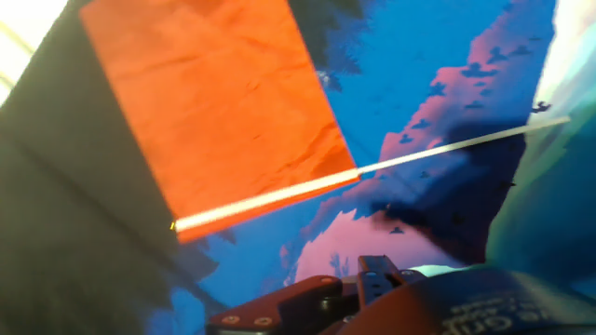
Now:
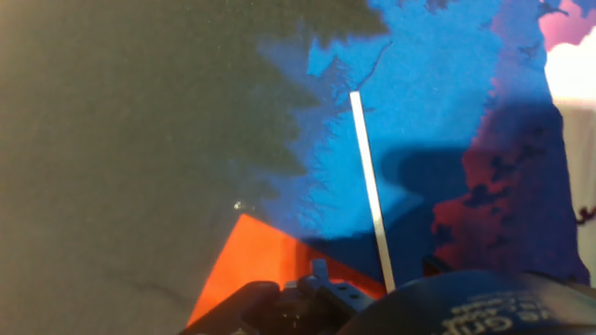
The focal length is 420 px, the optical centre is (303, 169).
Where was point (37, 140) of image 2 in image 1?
out of view
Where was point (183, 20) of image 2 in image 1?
out of view
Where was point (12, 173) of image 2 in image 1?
out of view
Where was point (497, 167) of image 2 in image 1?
[492, 55]
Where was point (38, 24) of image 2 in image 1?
out of view
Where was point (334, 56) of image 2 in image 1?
out of view
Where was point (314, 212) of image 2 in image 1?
[356, 48]
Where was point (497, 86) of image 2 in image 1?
out of view
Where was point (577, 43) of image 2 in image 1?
out of view
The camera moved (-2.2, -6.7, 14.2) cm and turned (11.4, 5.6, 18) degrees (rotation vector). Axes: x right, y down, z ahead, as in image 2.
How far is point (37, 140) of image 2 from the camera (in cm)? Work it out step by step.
Same point in image 1: out of view, so can't triangulate
Depth ≈ 28.0 cm
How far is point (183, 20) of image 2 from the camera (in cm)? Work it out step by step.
Same point in image 1: out of view, so can't triangulate
Depth ≈ 28.3 cm
